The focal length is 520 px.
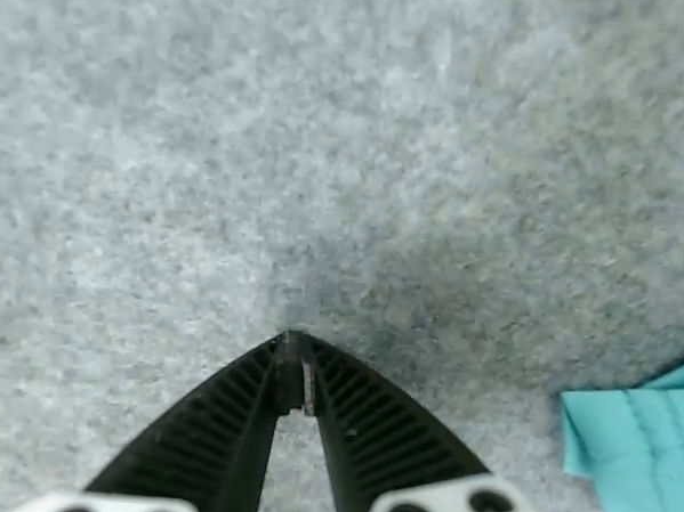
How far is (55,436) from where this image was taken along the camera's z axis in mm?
125

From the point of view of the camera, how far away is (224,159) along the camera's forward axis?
0.336ft

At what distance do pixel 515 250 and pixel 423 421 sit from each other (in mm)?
41

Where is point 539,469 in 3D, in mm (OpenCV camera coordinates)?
(49, 53, 131)

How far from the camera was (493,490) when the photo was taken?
7.7 centimetres

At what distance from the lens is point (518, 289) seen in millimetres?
113

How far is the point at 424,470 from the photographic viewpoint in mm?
84

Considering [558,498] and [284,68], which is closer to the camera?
[284,68]

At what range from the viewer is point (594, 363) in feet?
0.393

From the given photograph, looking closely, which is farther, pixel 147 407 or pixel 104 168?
pixel 147 407

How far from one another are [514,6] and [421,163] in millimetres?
32

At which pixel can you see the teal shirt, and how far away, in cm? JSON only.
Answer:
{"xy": [646, 455], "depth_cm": 12.3}

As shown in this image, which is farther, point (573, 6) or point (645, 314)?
point (645, 314)

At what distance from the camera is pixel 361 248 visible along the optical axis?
4.31 inches

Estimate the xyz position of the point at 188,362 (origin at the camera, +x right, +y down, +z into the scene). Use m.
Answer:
(-0.035, 0.024, 0.119)

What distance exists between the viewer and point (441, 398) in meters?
0.123

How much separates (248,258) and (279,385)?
28 mm
